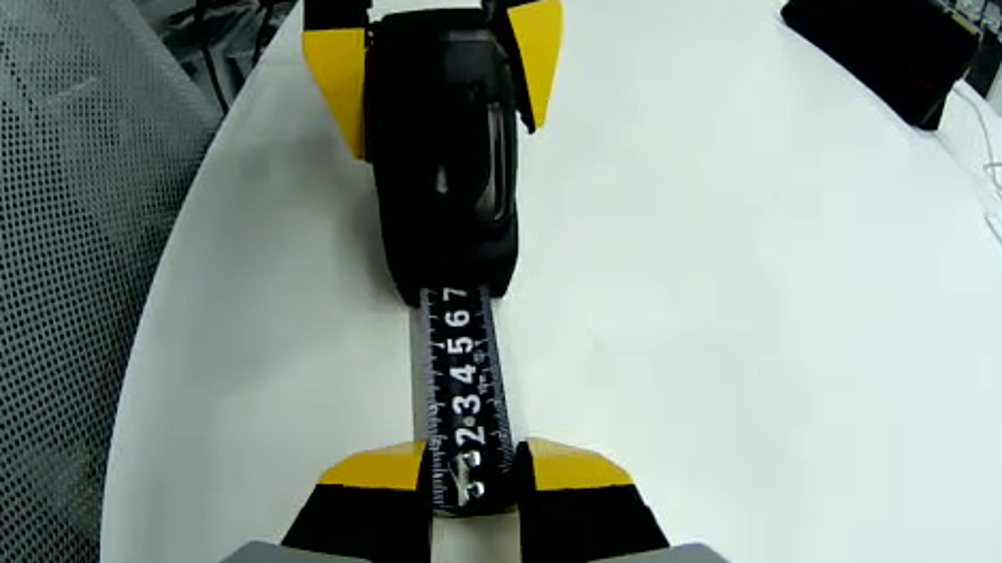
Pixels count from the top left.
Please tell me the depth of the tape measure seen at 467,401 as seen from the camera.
About 124 mm
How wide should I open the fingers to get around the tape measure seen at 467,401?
About 22 mm
